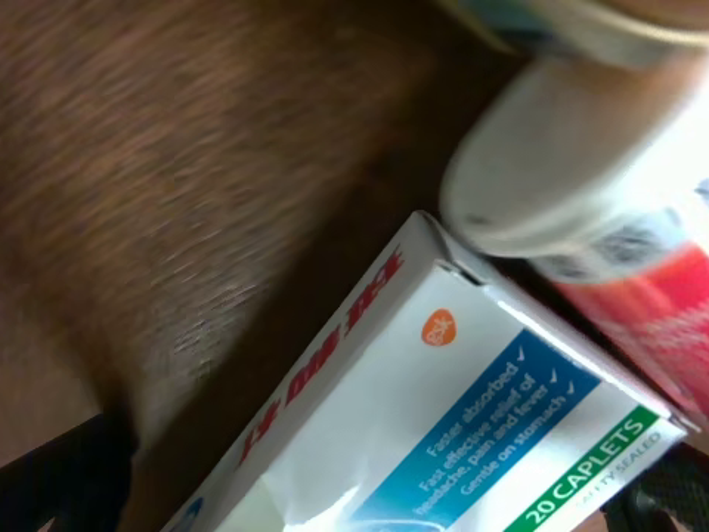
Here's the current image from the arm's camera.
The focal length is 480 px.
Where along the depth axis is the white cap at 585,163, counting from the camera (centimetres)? 5.0 cm
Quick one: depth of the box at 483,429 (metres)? 0.067 m
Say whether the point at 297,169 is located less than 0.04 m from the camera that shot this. nope
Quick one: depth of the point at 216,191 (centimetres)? 7.7 cm
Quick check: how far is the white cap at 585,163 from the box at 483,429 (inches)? 1.5 in
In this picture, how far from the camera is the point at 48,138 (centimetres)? 7.3 cm
